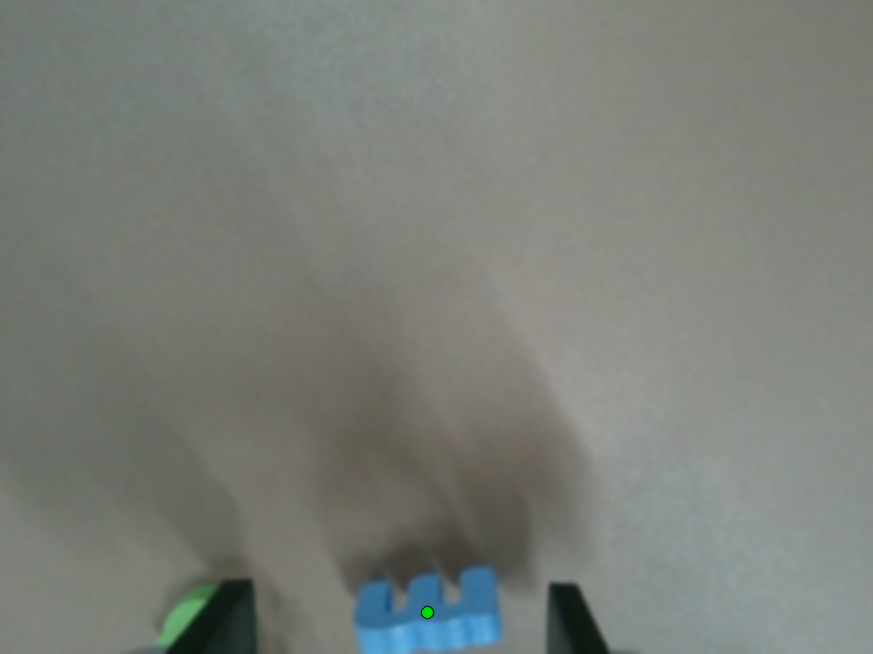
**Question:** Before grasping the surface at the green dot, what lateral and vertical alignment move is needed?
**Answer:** 0.7 centimeters right, then 1.2 centimeters up

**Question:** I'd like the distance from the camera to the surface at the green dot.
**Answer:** 14.7 centimeters

